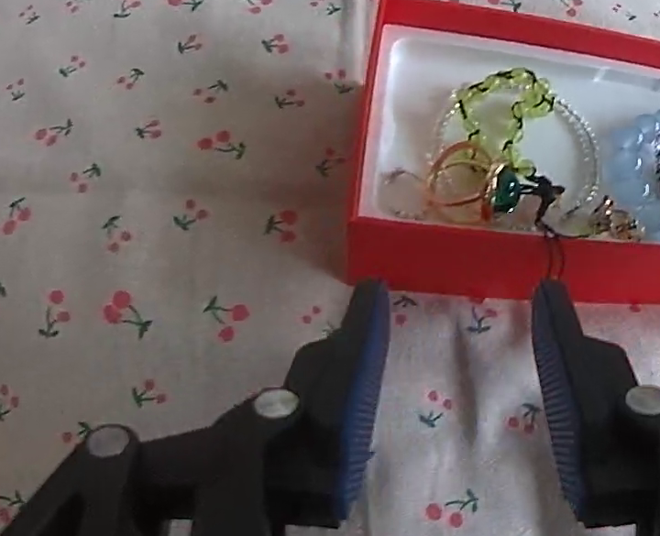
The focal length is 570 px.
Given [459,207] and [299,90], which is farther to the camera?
[299,90]

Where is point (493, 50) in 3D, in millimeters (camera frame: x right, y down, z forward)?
(60, -81, 194)

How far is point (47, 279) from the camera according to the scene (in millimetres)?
193

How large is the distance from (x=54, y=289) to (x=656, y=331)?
22.7 cm

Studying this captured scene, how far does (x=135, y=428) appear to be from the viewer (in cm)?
17.8

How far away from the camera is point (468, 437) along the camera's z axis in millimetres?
183

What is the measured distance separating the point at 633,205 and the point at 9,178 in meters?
0.244

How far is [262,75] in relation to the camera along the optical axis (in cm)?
22.8

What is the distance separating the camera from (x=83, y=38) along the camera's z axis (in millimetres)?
236

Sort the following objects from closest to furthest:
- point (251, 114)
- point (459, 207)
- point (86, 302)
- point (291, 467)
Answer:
point (291, 467), point (459, 207), point (86, 302), point (251, 114)

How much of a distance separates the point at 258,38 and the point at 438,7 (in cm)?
8.7

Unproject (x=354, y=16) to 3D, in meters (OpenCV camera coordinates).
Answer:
(0.008, -0.115, 0.243)

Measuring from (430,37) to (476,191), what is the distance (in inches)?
2.59

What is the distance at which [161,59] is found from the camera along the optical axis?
23.4 centimetres

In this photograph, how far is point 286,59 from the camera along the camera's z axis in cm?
23.2

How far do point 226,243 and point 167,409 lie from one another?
0.063m

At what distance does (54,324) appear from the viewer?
188 mm

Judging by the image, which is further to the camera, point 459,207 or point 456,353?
point 456,353

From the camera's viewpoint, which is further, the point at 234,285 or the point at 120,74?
the point at 120,74

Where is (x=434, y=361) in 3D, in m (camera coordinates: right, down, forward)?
(0.035, 0.033, 0.194)

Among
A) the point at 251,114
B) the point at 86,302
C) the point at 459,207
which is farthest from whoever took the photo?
the point at 251,114

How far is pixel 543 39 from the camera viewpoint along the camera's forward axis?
0.625 ft
